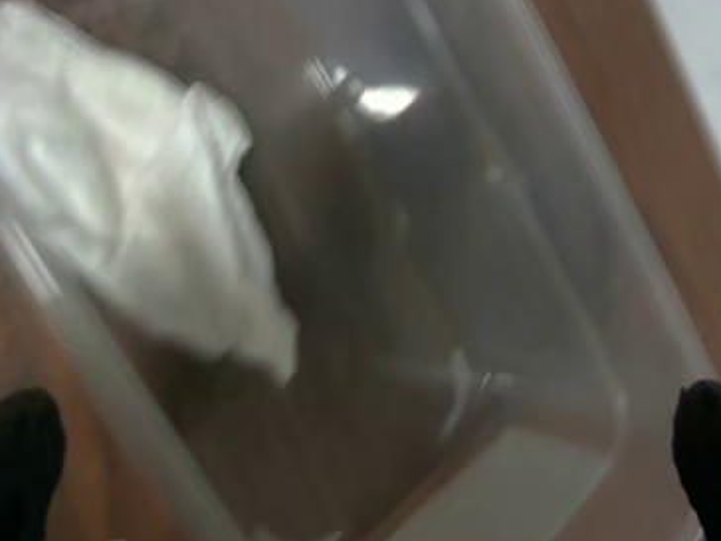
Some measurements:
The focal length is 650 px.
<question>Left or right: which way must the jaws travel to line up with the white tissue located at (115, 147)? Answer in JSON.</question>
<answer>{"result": "left"}</answer>
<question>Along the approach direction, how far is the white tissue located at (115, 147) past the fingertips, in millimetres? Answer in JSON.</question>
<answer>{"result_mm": 104}</answer>
